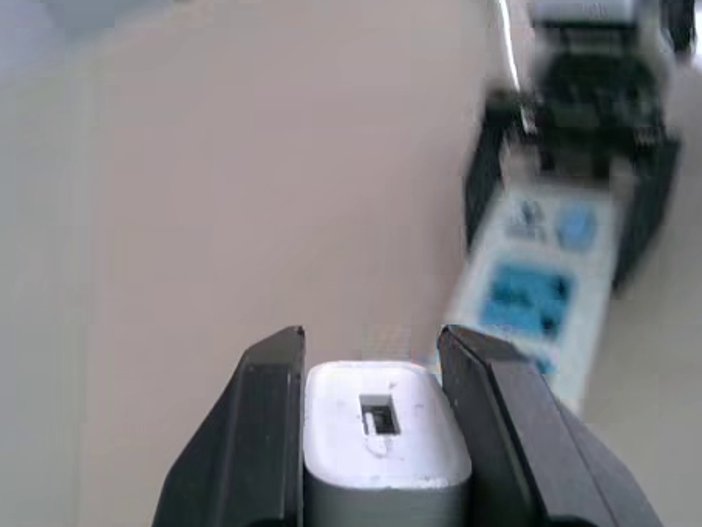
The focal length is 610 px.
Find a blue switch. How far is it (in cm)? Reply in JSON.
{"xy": [579, 221], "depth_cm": 25.8}
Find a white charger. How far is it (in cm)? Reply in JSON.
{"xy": [382, 439], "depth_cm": 7.8}
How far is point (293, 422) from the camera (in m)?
0.072
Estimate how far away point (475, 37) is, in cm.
42.7
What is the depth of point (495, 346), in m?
0.086
